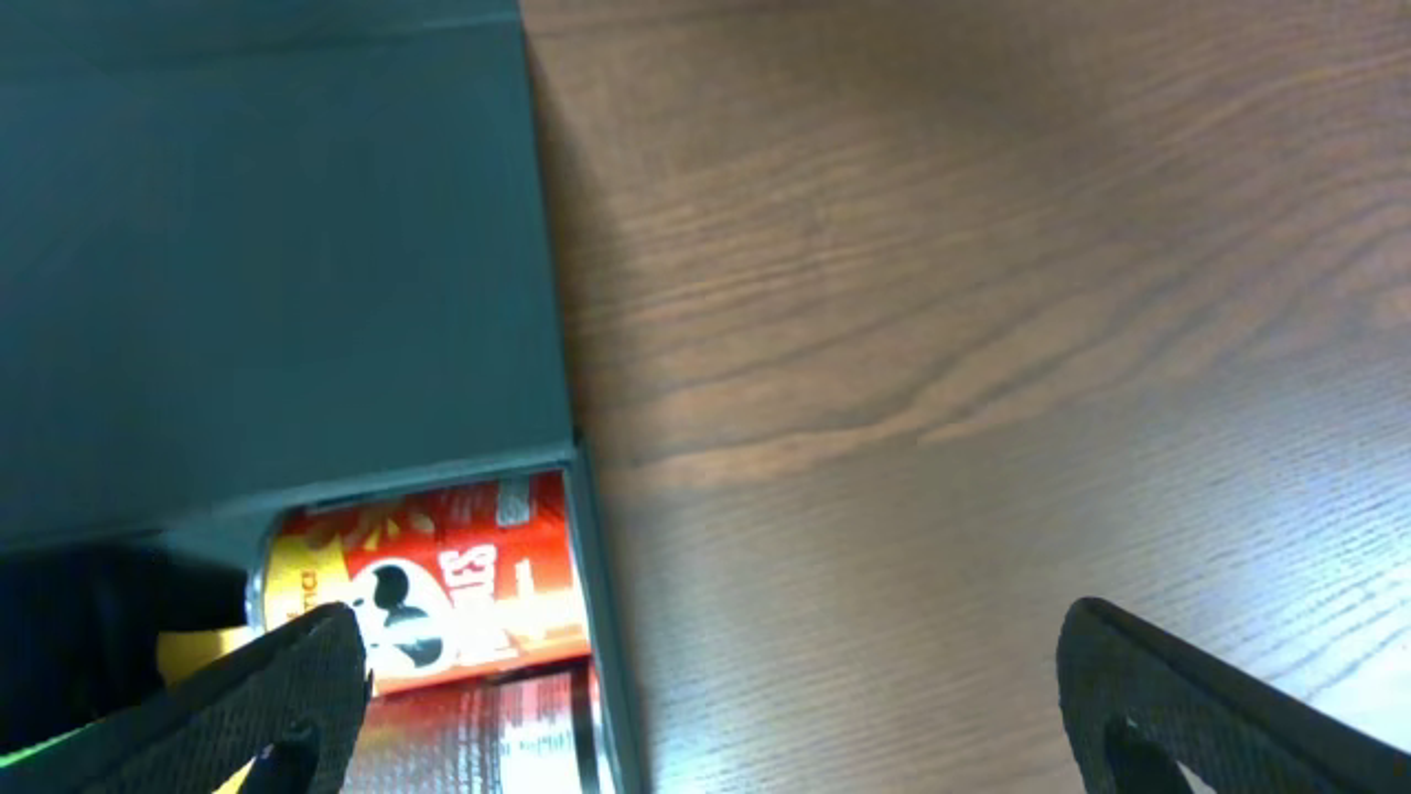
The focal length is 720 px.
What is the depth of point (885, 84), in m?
0.298
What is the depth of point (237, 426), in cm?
21.1
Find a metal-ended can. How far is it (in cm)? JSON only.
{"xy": [444, 561], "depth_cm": 22.3}
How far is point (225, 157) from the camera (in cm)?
24.8
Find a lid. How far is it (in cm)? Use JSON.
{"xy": [281, 345], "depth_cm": 22.1}
